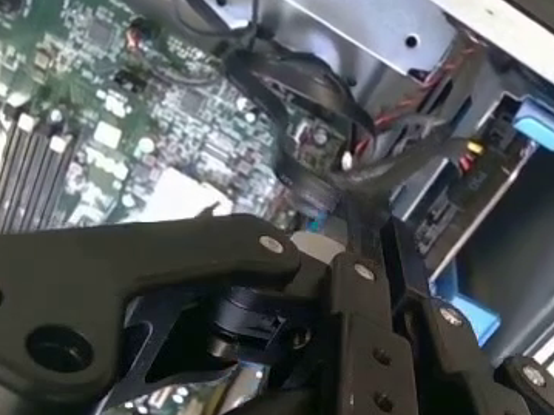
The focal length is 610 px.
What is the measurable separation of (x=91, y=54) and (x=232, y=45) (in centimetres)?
8.0

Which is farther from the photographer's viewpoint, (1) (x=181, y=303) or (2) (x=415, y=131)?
(2) (x=415, y=131)

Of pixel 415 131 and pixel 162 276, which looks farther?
pixel 415 131

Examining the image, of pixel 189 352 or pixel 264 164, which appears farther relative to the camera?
pixel 264 164

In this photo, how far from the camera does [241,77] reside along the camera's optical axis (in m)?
0.341

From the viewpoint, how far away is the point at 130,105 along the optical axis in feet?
1.209

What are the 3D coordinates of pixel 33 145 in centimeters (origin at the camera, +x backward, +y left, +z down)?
(-38.8, 14.4, -3.6)

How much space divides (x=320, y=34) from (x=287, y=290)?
249mm

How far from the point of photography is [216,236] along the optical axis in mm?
108

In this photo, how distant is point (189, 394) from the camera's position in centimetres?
45.0

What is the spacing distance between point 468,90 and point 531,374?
13.7 centimetres

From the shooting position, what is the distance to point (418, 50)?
0.244 metres

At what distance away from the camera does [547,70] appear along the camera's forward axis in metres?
0.170

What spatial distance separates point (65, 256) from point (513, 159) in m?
0.162

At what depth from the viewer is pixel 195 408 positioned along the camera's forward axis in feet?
1.474

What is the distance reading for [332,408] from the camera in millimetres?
79

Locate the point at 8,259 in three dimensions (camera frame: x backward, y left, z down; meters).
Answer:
(-0.081, 0.034, 0.007)

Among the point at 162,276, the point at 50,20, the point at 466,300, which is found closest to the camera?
the point at 162,276

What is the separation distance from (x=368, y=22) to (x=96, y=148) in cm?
20.4

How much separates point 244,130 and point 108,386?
295mm

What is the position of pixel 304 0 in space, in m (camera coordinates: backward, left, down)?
(-0.246, -0.011, -0.081)

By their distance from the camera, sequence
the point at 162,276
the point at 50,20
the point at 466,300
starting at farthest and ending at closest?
1. the point at 50,20
2. the point at 466,300
3. the point at 162,276

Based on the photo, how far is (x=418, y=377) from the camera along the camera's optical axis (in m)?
0.111
